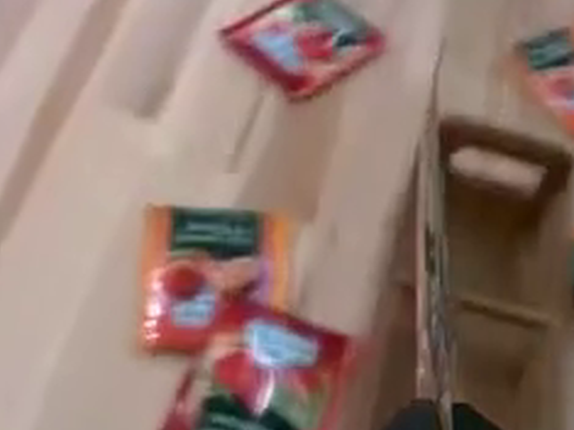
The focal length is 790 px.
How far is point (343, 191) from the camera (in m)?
0.41
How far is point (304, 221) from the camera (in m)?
0.39
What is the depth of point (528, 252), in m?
0.39
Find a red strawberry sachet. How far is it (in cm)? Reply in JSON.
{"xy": [255, 411], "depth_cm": 33.0}
